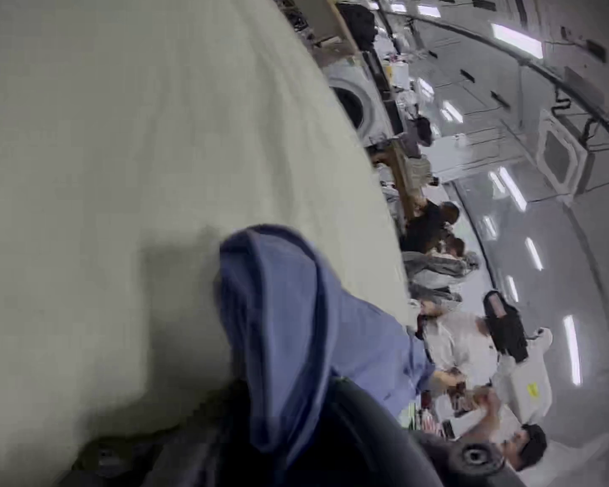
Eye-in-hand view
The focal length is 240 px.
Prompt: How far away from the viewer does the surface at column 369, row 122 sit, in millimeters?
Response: 1296 millimeters

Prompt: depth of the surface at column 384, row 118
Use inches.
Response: 49.4 inches

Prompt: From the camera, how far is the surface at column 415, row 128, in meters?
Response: 1.633 meters

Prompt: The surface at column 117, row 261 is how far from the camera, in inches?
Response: 2.3 inches

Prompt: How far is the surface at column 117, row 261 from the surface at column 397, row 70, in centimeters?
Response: 164.4 centimeters

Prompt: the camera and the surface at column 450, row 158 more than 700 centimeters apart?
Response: No

